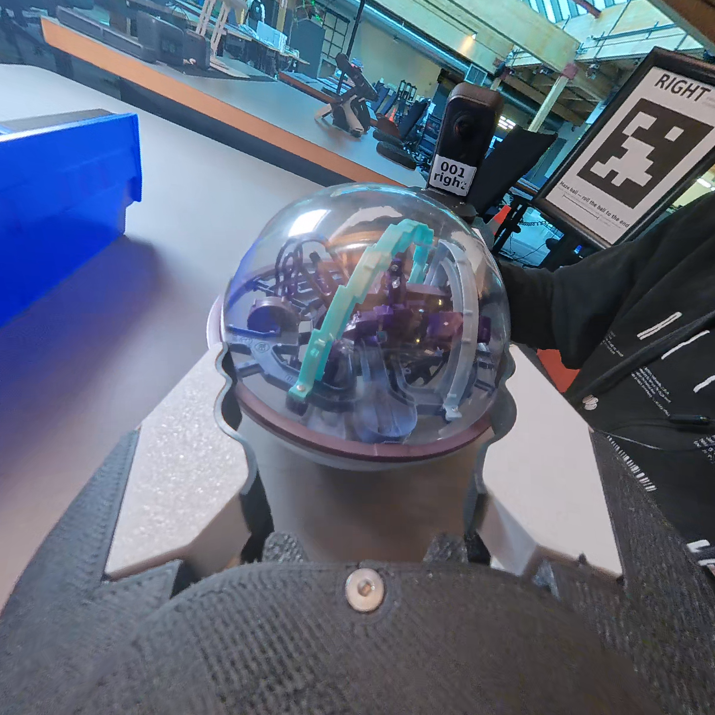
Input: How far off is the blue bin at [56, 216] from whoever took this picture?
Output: 21.6 cm.
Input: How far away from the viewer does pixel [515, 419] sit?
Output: 8.7 cm.
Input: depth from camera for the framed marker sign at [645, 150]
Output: 63.4 cm.
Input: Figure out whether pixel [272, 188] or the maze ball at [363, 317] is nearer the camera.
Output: The maze ball at [363, 317].
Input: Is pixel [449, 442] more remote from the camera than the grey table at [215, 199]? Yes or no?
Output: No.
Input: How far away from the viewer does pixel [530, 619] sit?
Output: 4.5 cm.
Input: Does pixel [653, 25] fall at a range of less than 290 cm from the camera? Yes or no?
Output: No.
